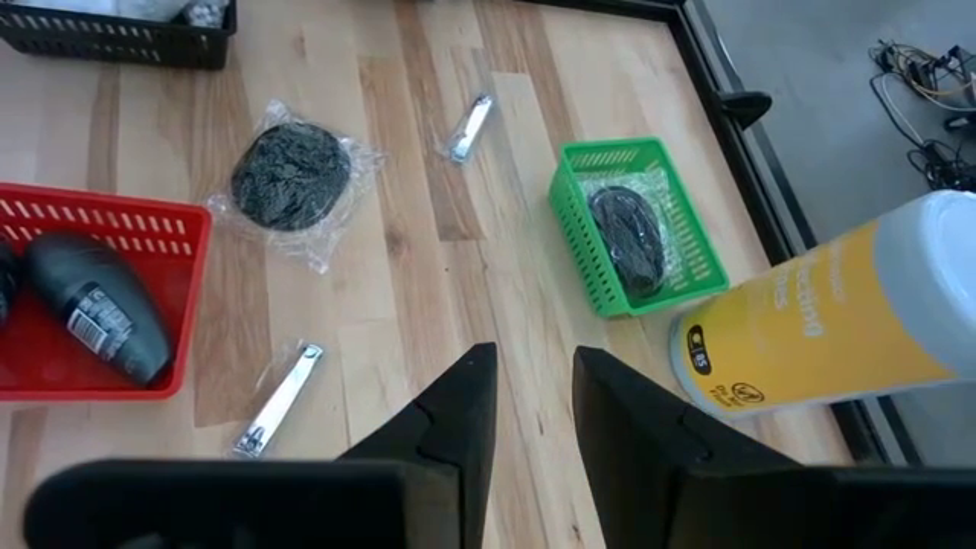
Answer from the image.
1. If the gripper drifted off the dark bottle near (83,279) and ended up over the dark grey puck near (290,180), which way did it drift, left or right?
right
2. If this photo were turned upside down, would the dark grey puck near (290,180) show up to the right or left of the dark bottle near (83,279)?
left
3. If a loop walks image rows from top to bottom, which of the dark bottle near (83,279) or the dark grey puck near (290,180) does it hit first?
the dark grey puck
4. If the items were listed from top to bottom as they appear in the image, would the dark grey puck near (290,180) come before the dark bottle near (83,279)?
yes
5. To push the red tray near (157,231) aside, should the gripper travel along the right or left part of the frame?
left
